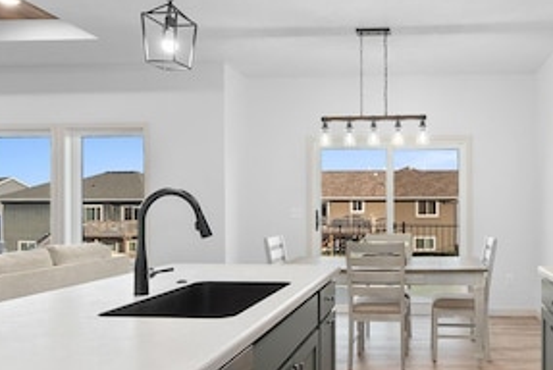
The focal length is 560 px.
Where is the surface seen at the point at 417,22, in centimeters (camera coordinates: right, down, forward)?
(113, -129, 436)

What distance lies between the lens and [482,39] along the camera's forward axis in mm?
4647

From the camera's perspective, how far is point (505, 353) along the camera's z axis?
13.9ft

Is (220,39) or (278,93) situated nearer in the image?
(220,39)

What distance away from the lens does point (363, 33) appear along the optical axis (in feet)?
15.3

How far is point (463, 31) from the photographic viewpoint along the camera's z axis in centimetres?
448

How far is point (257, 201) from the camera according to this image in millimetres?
6458

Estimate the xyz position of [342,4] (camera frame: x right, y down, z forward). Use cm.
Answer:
(50, -130, 412)

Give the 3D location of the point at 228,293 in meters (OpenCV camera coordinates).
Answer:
(-0.18, 0.45, 2.38)

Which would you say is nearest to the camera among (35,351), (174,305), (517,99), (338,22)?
(35,351)

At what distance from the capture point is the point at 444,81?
19.6 feet

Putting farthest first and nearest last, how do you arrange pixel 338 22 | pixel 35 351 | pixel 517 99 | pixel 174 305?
pixel 517 99, pixel 338 22, pixel 174 305, pixel 35 351

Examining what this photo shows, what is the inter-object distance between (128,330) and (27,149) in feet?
18.7

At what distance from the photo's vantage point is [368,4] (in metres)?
4.07

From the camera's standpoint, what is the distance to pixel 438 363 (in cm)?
405

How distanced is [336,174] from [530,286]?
2489 millimetres

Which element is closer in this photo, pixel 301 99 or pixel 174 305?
pixel 174 305

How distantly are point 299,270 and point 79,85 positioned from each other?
4331mm

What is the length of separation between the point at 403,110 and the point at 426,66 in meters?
0.65

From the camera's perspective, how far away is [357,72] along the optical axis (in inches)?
238

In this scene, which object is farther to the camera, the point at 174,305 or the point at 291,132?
the point at 291,132

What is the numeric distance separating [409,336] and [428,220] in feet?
6.21

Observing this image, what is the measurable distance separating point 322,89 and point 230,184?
4.84ft
